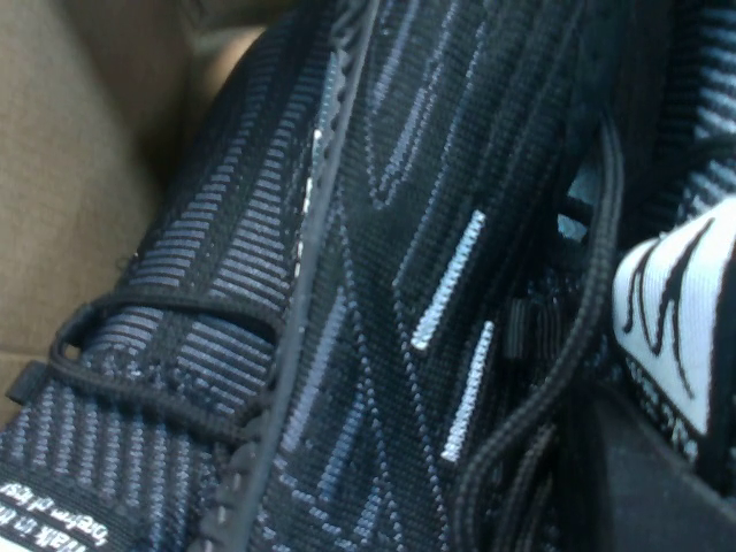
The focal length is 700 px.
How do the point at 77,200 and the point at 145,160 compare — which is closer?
the point at 77,200

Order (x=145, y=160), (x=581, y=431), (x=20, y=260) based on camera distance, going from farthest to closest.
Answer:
(x=145, y=160)
(x=20, y=260)
(x=581, y=431)

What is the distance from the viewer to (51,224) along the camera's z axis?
0.649ft

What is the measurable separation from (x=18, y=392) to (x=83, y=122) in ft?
0.269

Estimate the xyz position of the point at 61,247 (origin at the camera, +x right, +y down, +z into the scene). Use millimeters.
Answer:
(-87, -13, 202)

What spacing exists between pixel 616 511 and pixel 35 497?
4.57 inches

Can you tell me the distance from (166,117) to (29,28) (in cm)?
6.0

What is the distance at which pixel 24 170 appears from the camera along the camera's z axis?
0.617 feet

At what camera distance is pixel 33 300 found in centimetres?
19.3

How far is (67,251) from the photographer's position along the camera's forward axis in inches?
8.03

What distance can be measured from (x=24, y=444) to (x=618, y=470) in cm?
12.6

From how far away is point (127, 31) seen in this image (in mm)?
223

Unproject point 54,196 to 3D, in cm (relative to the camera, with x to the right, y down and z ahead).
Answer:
(-8.8, -2.7, 19.9)

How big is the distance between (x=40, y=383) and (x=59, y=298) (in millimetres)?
38

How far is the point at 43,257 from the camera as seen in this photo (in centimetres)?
19.6

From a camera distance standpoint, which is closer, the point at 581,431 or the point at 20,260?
the point at 581,431

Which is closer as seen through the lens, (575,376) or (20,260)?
(575,376)

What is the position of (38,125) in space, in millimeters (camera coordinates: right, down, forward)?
(-89, -45, 192)

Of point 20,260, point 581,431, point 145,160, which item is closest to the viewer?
point 581,431

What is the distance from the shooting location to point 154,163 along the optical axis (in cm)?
24.0

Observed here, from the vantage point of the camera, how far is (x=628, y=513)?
0.231 feet

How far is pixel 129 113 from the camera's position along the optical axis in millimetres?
227
